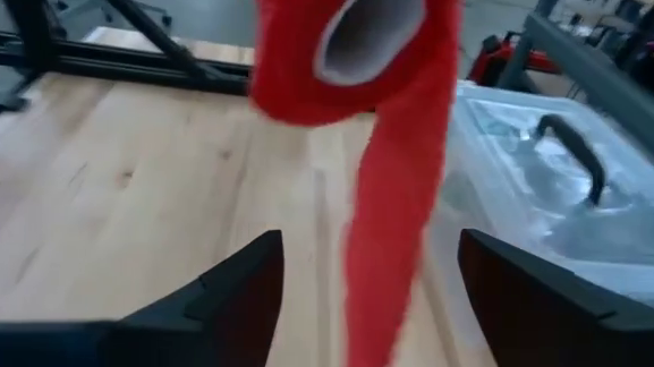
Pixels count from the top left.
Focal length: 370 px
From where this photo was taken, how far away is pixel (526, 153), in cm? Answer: Around 36.6 cm.
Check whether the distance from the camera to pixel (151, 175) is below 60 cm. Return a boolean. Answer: true
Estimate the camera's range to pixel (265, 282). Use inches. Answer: Maybe 3.4 in.
